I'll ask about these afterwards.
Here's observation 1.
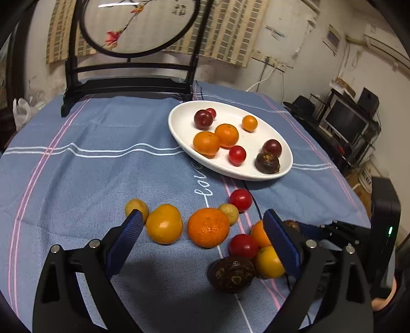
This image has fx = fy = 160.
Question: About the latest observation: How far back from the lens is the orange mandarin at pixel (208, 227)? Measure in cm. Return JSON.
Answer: {"value_cm": 14.4}

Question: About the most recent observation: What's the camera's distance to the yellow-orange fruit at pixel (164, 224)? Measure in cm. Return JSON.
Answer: {"value_cm": 13.7}

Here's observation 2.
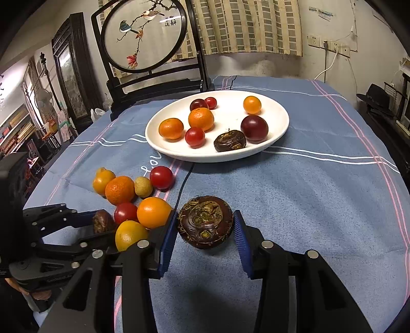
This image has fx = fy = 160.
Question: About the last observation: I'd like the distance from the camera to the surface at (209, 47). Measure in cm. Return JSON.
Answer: {"value_cm": 73.6}

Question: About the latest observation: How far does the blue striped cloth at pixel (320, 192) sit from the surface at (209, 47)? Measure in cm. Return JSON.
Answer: {"value_cm": 99.7}

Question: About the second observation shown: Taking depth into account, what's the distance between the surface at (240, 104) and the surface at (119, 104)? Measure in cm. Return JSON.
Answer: {"value_cm": 45.1}

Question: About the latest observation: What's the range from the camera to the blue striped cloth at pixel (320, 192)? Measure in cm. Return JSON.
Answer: {"value_cm": 15.3}

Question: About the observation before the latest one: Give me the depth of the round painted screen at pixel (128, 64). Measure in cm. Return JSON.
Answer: {"value_cm": 30.0}

